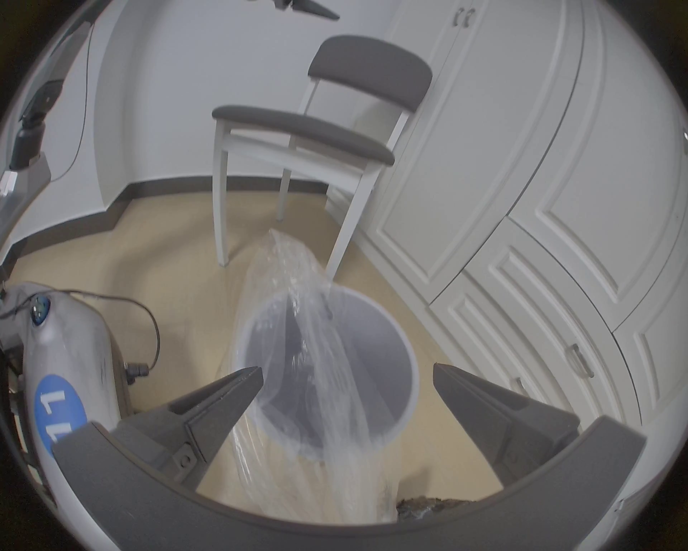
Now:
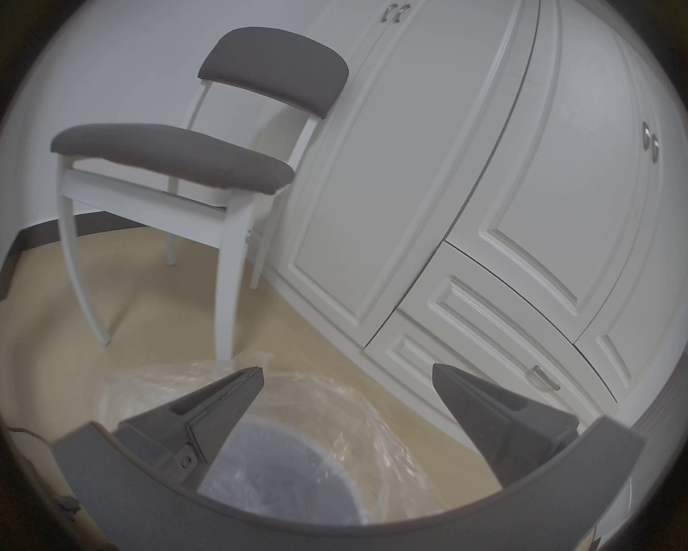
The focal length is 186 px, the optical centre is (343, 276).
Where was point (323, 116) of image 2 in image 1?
[413, 111]
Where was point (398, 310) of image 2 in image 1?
[463, 271]
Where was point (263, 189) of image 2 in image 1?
[386, 161]
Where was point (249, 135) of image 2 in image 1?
[347, 121]
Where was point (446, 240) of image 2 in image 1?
[508, 216]
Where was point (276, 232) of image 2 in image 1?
[369, 203]
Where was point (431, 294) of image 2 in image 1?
[492, 260]
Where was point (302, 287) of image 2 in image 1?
[386, 249]
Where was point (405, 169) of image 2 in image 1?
[479, 156]
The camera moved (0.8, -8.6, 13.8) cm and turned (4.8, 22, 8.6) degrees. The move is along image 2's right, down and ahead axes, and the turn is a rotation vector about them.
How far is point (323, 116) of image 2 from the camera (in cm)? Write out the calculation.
In image 1: (413, 111)
Lens distortion: too large to triangulate
Depth by eye ~ 38.7 cm
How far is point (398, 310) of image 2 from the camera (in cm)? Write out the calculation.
In image 1: (463, 271)
Lens distortion: too large to triangulate
Depth by eye ~ 43.4 cm
